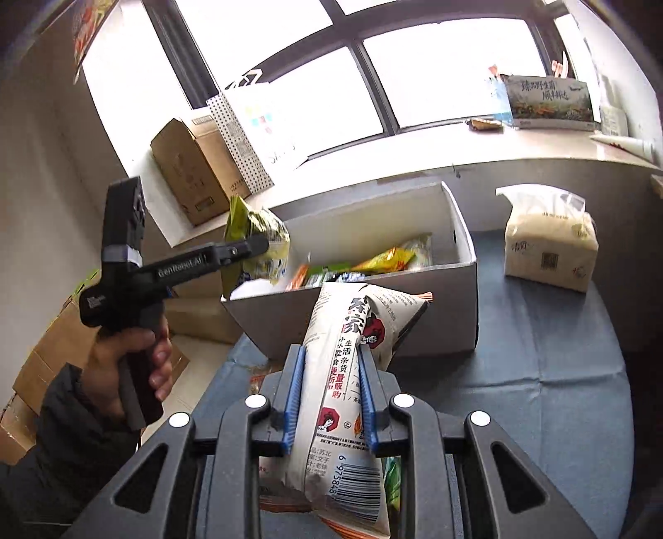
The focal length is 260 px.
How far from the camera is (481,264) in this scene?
0.333 m

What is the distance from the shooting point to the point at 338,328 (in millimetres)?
118

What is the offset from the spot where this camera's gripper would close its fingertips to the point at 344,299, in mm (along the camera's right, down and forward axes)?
(8, -30, 0)

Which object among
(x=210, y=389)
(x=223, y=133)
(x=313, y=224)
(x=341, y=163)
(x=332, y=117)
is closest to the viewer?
(x=210, y=389)

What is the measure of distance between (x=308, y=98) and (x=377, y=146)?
1.382 ft

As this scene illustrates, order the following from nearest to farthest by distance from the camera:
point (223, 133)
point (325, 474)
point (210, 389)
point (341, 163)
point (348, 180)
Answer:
1. point (325, 474)
2. point (210, 389)
3. point (348, 180)
4. point (341, 163)
5. point (223, 133)

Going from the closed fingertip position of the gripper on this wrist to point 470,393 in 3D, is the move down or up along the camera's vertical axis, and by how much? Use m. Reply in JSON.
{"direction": "down", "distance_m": 0.069}

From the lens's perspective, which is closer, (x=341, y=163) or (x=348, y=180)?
(x=348, y=180)

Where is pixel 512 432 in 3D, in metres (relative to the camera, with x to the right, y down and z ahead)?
(0.167, 0.131, 0.155)

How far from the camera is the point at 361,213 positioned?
389 millimetres

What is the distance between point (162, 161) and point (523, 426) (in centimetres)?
111.3

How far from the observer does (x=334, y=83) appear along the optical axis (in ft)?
2.467

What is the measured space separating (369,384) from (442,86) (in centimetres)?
99.6

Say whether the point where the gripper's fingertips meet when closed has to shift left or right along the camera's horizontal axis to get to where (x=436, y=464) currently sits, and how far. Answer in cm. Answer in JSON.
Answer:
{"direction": "right", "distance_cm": 2.8}

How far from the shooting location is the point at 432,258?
37.2 cm

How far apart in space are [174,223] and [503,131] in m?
1.099

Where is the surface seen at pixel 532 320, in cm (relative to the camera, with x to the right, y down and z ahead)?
(24.2, 3.9, 22.6)

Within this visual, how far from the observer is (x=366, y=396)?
84mm

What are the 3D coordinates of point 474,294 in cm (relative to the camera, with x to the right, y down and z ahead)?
(12.8, 0.7, 19.5)

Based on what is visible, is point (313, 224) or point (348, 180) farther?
point (348, 180)

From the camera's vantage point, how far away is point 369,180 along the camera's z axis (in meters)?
0.423

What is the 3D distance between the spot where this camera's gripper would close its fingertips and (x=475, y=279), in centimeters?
13.9

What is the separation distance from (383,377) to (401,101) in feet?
3.219

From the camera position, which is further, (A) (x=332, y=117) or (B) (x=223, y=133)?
(A) (x=332, y=117)

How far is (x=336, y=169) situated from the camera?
604 millimetres

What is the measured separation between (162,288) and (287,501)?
153 millimetres

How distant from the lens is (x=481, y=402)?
195 mm
